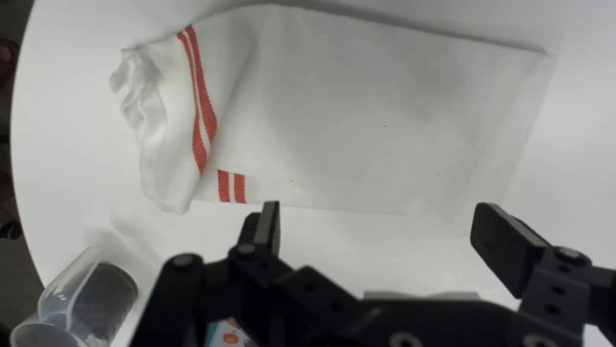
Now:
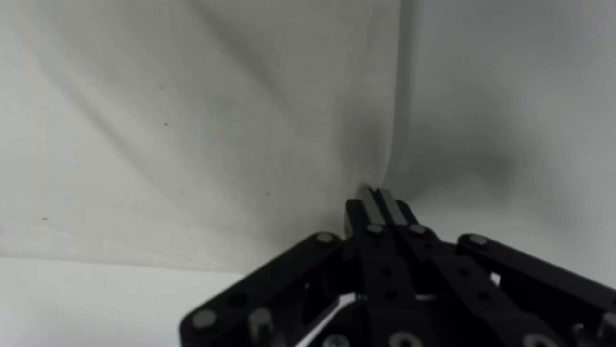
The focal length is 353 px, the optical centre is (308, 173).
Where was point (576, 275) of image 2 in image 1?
on the gripper
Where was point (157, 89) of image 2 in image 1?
[385, 108]
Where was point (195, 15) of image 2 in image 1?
[421, 67]
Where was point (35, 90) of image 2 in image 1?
[305, 104]
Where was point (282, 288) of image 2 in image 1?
on the gripper
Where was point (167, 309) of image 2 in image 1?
[352, 239]
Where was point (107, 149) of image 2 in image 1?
[341, 141]
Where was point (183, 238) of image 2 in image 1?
[376, 196]
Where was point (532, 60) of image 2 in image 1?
out of view
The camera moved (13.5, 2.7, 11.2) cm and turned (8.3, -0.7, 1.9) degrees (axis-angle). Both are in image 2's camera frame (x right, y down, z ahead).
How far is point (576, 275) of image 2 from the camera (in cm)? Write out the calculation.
Match in image 1: it moves with the camera, so can't triangulate
Estimated depth ~ 10.5 cm
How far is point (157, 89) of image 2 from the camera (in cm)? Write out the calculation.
Match in image 1: (385, 108)
Lens distortion: small
Corrected for the turn = (385, 108) rotated by (-8.3, 0.7, -1.9) degrees = (387, 157)
Shift in x = 387 - 157 = 230 px
Pixels from centre = 387 - 308 = 79 px
Depth = (focal length * move right - pixels from centre * move ahead) / shift = (353 * 13.5 - 79 * 11.2) / 230 = (4765.5 - 884.8) / 230 = 3880.7 / 230 = 16.9 cm
